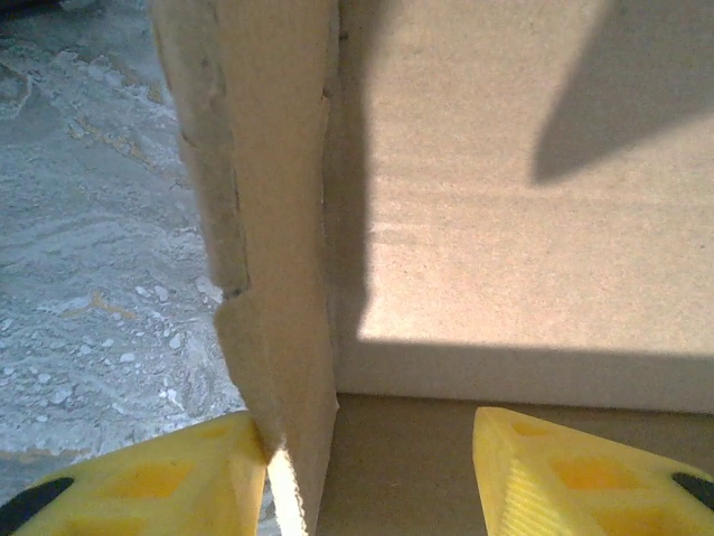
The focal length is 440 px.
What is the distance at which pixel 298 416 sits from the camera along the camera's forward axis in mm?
100

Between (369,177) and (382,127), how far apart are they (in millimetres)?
15

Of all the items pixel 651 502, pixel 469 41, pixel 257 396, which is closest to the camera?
pixel 651 502

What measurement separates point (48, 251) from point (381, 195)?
0.341 feet

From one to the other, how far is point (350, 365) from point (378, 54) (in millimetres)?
102

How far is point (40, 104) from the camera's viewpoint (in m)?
0.129

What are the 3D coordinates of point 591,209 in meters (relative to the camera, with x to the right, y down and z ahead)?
(0.076, -0.019, 0.141)

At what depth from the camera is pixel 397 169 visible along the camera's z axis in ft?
0.447

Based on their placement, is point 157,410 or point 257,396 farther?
point 157,410

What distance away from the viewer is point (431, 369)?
15.9cm

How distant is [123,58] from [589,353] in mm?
184

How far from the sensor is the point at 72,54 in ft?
0.424

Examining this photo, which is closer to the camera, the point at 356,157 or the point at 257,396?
the point at 257,396

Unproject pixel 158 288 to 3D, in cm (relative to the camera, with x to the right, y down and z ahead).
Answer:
(-6.5, 0.7, 14.4)

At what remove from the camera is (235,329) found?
7.3 cm

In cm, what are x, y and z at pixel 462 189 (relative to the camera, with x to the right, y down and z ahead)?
(3.3, -2.5, 13.9)

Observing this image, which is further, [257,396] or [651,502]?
[257,396]

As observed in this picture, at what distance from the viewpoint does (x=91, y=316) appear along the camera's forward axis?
0.459ft

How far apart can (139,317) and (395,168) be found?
0.096 metres

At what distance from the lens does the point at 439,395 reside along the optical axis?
0.163 meters

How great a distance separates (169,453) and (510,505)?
5.6 centimetres

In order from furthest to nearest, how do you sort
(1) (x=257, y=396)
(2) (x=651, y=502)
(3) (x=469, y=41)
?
1. (3) (x=469, y=41)
2. (1) (x=257, y=396)
3. (2) (x=651, y=502)

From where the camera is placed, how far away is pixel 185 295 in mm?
147
